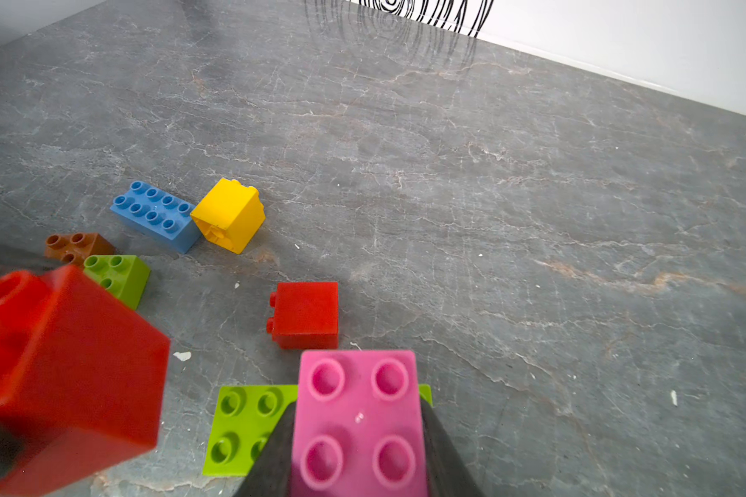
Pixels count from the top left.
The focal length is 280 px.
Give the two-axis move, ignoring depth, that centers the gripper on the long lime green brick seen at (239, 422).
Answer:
Left 0.053 meters; down 0.033 meters.
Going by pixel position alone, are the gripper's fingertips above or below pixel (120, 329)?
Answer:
Below.
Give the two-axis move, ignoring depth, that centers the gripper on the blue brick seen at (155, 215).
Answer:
Left 0.155 meters; up 0.015 meters.
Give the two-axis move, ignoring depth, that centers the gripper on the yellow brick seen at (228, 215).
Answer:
Left 0.095 meters; up 0.019 meters.
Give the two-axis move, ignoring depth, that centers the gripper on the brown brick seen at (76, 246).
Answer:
Left 0.199 meters; up 0.003 meters.
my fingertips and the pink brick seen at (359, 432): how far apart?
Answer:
0.029 meters.
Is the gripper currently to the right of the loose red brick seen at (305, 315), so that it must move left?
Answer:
Yes.
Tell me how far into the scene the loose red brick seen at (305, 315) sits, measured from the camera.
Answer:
0.172 meters.
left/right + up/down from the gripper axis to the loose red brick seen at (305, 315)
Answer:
Left 0.032 meters; down 0.020 meters.
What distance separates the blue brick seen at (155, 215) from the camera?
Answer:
0.217 meters.
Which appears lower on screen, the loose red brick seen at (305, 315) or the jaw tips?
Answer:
The jaw tips.
